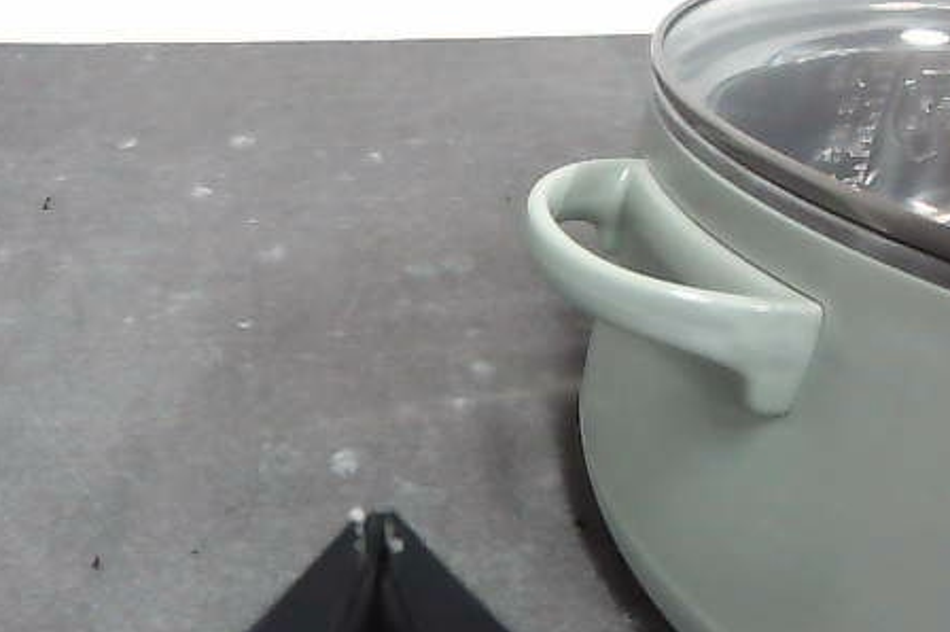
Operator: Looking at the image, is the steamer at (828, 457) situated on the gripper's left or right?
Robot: It's right for the steamer at (828, 457).
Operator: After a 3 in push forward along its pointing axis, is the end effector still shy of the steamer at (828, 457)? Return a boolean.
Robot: False
